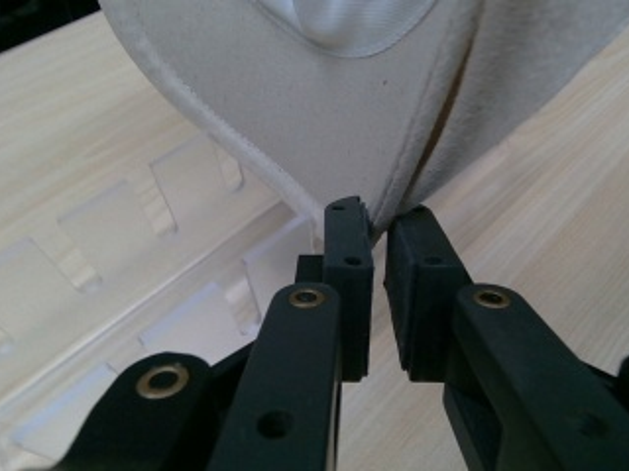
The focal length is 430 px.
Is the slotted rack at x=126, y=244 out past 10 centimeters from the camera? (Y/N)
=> Y
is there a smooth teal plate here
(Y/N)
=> N
